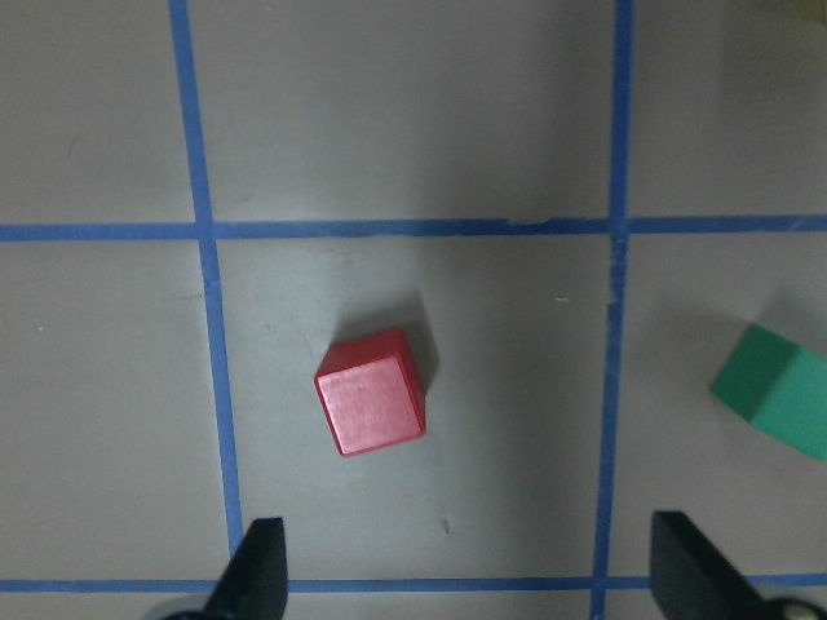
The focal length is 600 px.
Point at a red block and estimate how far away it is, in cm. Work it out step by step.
Location: (368, 384)
Edge pixels: (357, 340), (385, 446)
Apparent span = sqrt((385 - 357)^2 + (446 - 340)^2) = 110 px
Real span: about 5.8 cm
Depth = focal length * real span / apparent span = 600 * 5.8 / 110 = 31.6 cm
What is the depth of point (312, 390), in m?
0.340
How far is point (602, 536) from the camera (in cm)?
36.6
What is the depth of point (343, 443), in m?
0.311
